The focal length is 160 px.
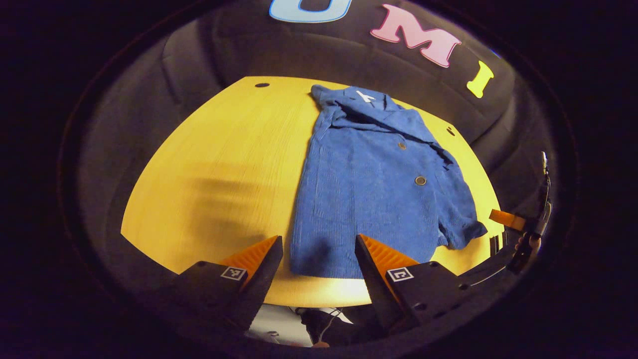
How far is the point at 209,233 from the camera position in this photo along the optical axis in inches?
6.90

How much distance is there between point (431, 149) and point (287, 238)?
43.6 cm

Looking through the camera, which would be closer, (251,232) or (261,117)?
(251,232)

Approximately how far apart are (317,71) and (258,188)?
614 mm

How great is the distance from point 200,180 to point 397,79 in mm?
778

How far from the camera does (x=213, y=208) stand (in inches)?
7.78

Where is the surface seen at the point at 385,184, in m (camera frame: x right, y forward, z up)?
(0.120, 0.268, -0.004)

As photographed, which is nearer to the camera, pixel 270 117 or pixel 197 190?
pixel 197 190

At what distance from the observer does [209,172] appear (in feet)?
0.759

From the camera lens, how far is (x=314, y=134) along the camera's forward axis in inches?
12.11

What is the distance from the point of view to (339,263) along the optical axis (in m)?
0.174

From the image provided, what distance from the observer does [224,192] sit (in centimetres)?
21.5

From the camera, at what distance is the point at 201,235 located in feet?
0.559

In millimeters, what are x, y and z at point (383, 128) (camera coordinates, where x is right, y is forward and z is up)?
(165, 363, 156)

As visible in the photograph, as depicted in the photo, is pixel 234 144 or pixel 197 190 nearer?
pixel 197 190

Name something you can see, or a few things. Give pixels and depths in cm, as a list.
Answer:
- yellow wooden table (224, 164): 24.4 cm
- blue buttoned garment (374, 184): 26.3 cm

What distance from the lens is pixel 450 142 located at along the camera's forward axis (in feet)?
1.460

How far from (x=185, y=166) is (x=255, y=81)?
51.7 centimetres
